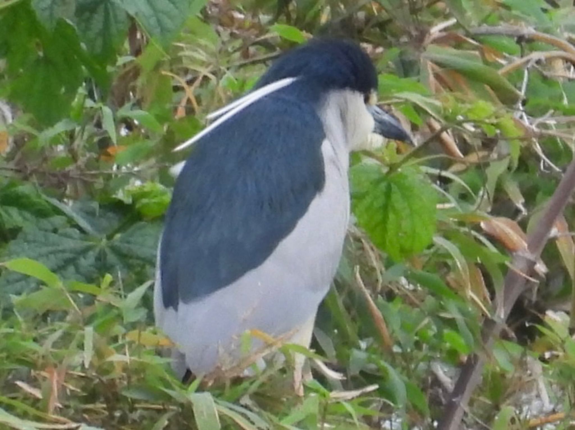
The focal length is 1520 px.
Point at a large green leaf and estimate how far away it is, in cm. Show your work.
Position in the image: (395, 209)
Edge pixels: (360, 164), (424, 248)
Size in pixels = √((424 − 360)² + (248 − 164)²) = 106 px
Physical size ≈ 12.7 cm
Depth = focal length × physical size / size in pixels = 1520 × 12.7 / 106 = 182.1 cm
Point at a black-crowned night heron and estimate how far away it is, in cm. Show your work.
Position in the image: (264, 207)
Edge pixels: (182, 375), (342, 42)
Size in pixels = √((342 − 182)² + (375 − 42)²) = 369 px
Physical size ≈ 46.6 cm
Depth = focal length × physical size / size in pixels = 1520 × 46.6 / 369 = 192.0 cm
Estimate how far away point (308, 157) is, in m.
1.960
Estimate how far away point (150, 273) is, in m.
1.926
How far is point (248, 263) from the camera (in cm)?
186.8
